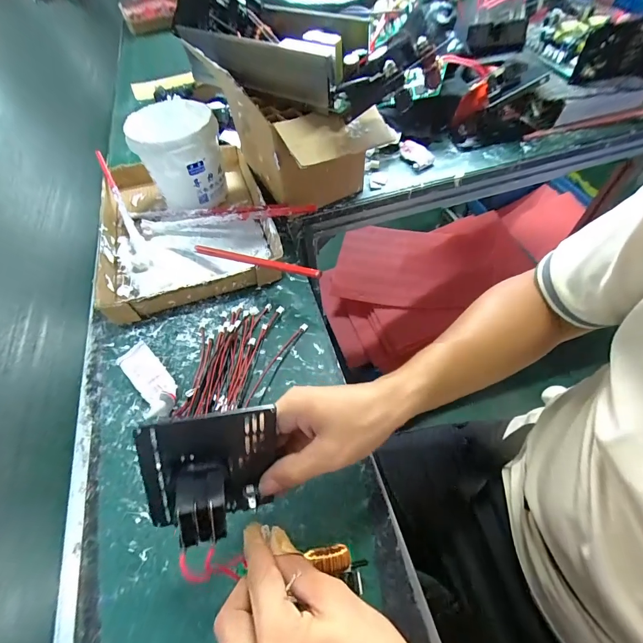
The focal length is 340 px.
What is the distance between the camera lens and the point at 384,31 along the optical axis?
0.67m

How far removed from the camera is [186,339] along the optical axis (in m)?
0.42

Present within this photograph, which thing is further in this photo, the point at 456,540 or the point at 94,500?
the point at 456,540

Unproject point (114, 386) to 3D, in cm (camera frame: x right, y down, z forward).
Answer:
(-23.3, 7.4, 38.6)

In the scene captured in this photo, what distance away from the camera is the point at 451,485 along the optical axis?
17.27 inches

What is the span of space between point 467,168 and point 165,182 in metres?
0.48

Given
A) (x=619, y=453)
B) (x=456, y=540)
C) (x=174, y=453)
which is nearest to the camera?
(x=174, y=453)

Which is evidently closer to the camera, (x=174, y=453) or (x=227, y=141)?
(x=174, y=453)

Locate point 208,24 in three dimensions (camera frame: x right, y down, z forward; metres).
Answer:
(-0.154, -0.403, 0.465)

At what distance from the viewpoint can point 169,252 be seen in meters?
0.50

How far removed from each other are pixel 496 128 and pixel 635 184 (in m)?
0.34

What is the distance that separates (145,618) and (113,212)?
0.53 metres

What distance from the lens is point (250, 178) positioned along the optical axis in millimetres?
584

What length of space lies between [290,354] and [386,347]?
51.4cm

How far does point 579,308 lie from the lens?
302 millimetres

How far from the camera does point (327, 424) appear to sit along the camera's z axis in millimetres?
245

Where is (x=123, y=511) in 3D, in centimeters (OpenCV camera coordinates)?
(-18.2, 17.5, 31.5)

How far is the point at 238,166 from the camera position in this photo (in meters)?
0.63

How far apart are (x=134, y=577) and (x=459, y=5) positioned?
2.912ft

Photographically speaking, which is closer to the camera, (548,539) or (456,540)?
(548,539)

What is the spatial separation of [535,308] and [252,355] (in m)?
0.30

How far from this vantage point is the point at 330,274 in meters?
1.03

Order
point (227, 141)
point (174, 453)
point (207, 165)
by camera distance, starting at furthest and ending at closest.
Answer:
1. point (227, 141)
2. point (207, 165)
3. point (174, 453)
